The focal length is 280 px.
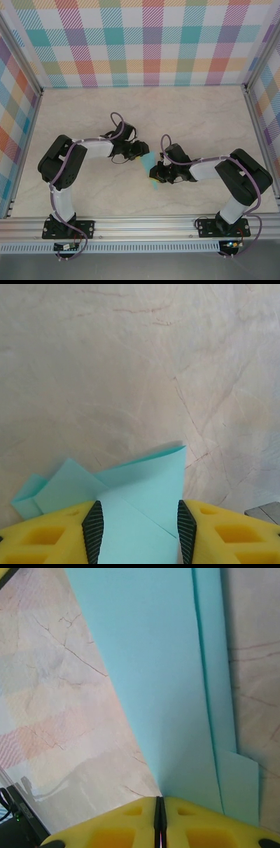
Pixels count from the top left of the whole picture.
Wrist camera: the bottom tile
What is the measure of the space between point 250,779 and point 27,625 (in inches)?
5.17

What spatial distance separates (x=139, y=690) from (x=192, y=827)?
4.0cm

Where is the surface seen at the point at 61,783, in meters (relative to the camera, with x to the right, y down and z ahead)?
(-0.058, 0.056, 0.206)

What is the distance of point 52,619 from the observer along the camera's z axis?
11.8cm

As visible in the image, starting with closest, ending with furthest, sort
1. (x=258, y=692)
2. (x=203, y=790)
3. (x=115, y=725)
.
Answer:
(x=258, y=692) → (x=203, y=790) → (x=115, y=725)

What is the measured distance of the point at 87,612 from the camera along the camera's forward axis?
91 mm

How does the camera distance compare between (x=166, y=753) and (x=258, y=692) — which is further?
(x=166, y=753)

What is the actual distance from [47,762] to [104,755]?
0.108 meters

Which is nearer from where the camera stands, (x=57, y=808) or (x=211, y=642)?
(x=211, y=642)

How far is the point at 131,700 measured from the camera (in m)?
0.087

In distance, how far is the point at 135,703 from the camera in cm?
8.6

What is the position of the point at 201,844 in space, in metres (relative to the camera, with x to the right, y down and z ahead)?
(0.016, 0.035, 0.069)

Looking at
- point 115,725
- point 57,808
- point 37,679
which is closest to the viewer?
point 115,725

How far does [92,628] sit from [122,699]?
1.00 inches

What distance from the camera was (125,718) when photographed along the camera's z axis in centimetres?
9.8

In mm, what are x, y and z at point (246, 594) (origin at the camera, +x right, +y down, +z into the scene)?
(19, -21, 48)

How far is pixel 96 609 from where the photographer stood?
85mm

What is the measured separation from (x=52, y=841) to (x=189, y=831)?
0.032 m

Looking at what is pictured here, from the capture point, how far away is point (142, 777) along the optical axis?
10.4 cm

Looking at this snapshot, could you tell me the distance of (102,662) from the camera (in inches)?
3.82

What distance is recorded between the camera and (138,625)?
71mm

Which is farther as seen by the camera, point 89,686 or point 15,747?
point 15,747

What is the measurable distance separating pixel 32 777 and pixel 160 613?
0.891 feet
